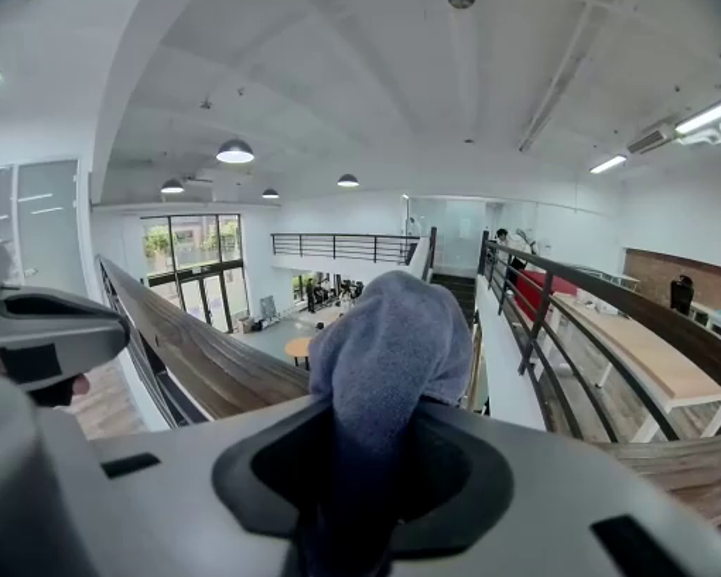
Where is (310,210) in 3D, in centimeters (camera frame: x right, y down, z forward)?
(-181.7, -284.3, 737.0)

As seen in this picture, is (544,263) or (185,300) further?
(185,300)

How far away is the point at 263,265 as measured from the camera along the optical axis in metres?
8.254

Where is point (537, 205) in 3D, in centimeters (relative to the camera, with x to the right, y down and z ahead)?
(437.4, -206.3, 416.6)

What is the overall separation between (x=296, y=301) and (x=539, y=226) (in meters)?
10.079

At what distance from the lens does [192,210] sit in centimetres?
546.4

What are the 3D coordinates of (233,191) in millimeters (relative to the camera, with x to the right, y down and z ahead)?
(-3430, -2631, 5027)

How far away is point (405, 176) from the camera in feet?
18.189

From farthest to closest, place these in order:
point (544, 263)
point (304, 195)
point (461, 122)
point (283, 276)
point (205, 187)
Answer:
1. point (283, 276)
2. point (304, 195)
3. point (205, 187)
4. point (461, 122)
5. point (544, 263)

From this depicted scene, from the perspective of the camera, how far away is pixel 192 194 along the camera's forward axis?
16.447 ft

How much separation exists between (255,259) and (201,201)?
3017 mm

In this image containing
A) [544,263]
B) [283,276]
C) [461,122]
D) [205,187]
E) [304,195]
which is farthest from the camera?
[283,276]

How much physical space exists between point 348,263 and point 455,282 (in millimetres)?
3423

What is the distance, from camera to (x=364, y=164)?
587.1 centimetres

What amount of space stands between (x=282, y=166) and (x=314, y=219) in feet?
7.027

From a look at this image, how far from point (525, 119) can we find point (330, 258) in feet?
21.451

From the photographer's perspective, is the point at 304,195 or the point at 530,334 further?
the point at 304,195

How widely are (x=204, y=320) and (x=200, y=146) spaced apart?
17.897 feet

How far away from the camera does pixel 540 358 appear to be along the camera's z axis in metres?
1.098

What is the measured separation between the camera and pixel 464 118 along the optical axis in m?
3.458

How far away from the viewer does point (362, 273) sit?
269.87 inches

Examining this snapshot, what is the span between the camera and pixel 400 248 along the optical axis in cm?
632.1
